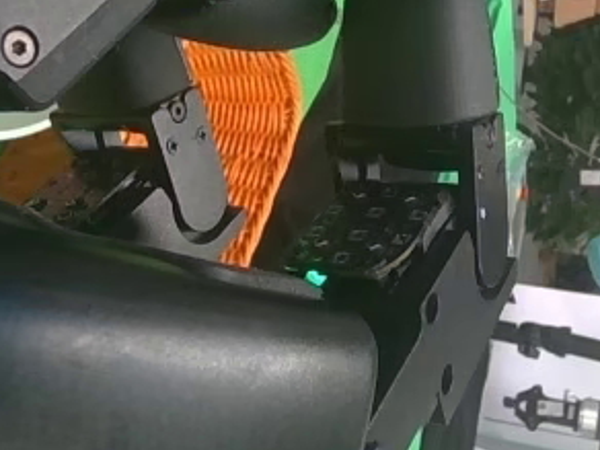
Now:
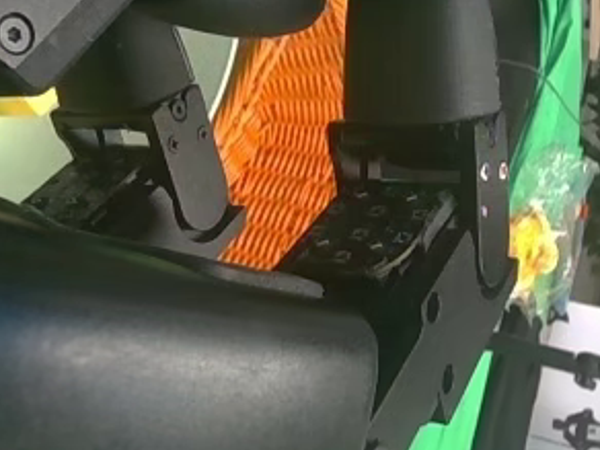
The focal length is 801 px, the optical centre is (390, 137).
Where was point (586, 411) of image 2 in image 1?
[535, 388]
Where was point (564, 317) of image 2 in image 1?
[512, 298]
